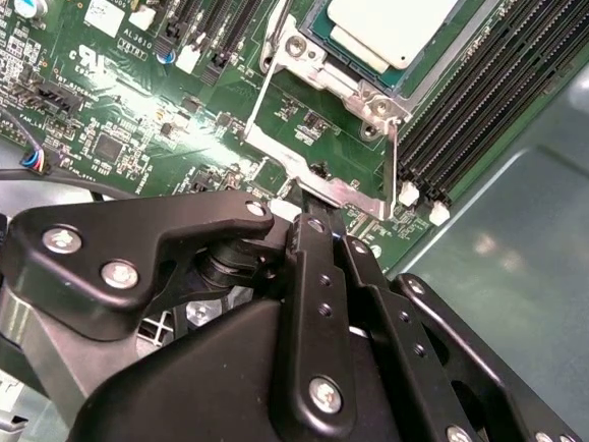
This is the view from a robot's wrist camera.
Of the point at (x=249, y=351) and the cpu seen at (x=395, y=18), the more remote from the camera is the cpu seen at (x=395, y=18).
Of the two, the point at (x=220, y=127) and the point at (x=146, y=304), the farther is the point at (x=220, y=127).
The camera sees the point at (x=269, y=223) at a depth of 11.5 cm.
As for the point at (x=255, y=324) and the point at (x=246, y=19), the farther away is the point at (x=246, y=19).
In this image, the depth of the point at (x=316, y=217) is roughly 13.4 cm.
The vector from the cpu seen at (x=395, y=18) to the point at (x=249, y=351) has a length of 14.5 cm.
